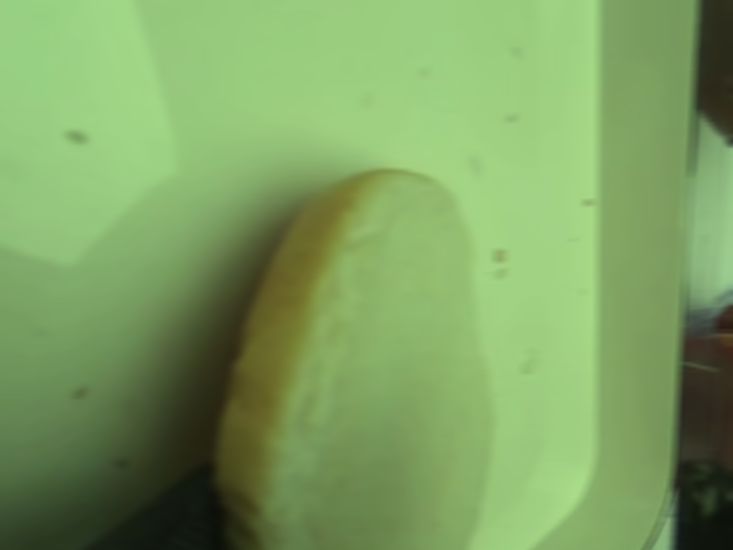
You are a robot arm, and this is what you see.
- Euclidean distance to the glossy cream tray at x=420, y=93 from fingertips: 90 mm.
